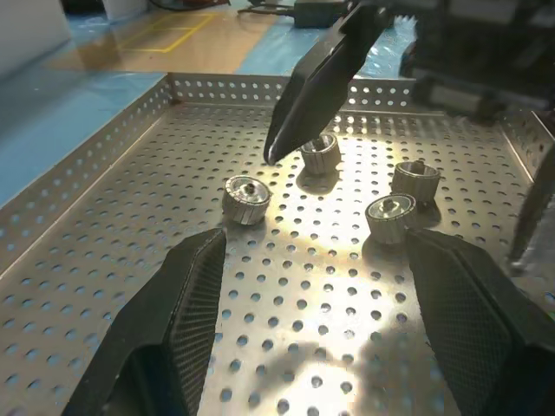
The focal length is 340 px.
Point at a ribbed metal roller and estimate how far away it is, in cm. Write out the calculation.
Position in the image: (414, 178)
Edges: (394, 173), (437, 186)
Span in pixels = √((437 − 394)² + (186 − 173)²) = 45 px
True span ≈ 3.3 cm
Depth = focal length × true span ÷ span in pixels = 340 × 3.3 ÷ 45 = 24.9 cm
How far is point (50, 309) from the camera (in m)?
0.21
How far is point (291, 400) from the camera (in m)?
0.17
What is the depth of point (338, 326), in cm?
19.5
